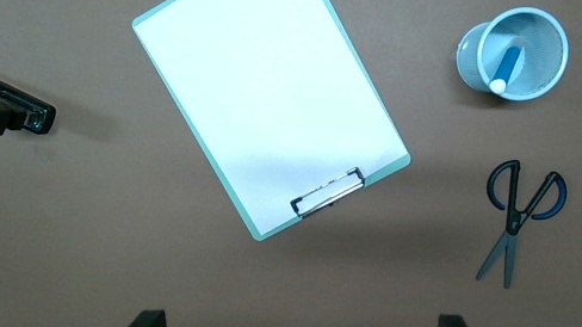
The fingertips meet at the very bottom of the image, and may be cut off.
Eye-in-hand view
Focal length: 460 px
How far away along the pointing direction is the clipboard at (251, 48) from the gripper fingertips?
Answer: Around 16.0 inches.
Where do I need to move, side to side and up and down, to be pointing at the blue marker?
Answer: Right 7.4 inches and up 4.6 inches.
Can you tell how far the blue marker is from the camera?
Answer: Around 18.6 inches.
Say whether the clipboard at (251, 48) is left of the gripper. Reply YES or NO.
Answer: YES.
